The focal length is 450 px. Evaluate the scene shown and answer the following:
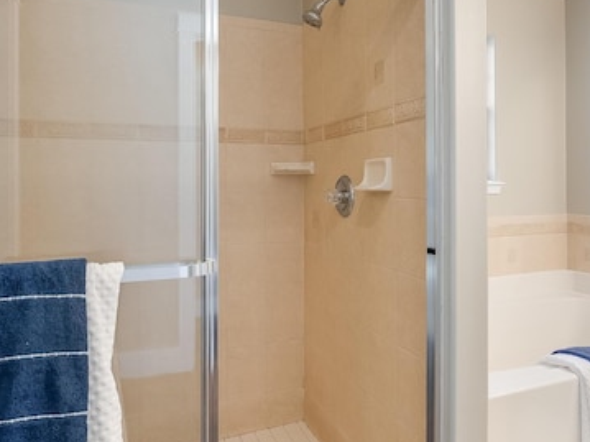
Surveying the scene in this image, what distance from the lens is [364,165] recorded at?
5.60 ft

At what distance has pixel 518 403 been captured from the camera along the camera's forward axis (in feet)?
5.48

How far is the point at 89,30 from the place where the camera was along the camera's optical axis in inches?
44.2

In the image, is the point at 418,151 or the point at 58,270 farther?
the point at 418,151

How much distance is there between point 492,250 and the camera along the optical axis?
2.74m

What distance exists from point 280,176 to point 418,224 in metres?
1.02

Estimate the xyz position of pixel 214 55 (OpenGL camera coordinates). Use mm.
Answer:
(-193, 404, -1060)

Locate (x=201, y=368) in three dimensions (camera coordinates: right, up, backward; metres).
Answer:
(-0.22, -0.35, -1.15)

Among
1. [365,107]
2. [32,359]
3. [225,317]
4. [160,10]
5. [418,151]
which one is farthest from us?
[225,317]

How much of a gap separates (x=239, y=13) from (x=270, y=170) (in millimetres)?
785

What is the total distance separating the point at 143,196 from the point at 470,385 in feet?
3.35

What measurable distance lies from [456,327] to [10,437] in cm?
104

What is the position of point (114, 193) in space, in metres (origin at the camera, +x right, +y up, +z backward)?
(-0.46, 0.08, -1.17)

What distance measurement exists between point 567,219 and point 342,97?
2.05 meters

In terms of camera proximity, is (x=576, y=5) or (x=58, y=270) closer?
(x=58, y=270)

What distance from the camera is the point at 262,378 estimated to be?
236cm

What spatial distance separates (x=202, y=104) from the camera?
1.08 m

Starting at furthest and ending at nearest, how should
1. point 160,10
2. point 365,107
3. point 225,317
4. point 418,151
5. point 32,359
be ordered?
point 225,317 → point 365,107 → point 418,151 → point 160,10 → point 32,359

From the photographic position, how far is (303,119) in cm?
228

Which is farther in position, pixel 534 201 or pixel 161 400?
pixel 534 201

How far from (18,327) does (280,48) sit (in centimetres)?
178

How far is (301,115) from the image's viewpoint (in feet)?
7.50

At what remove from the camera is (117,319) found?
1.11 meters
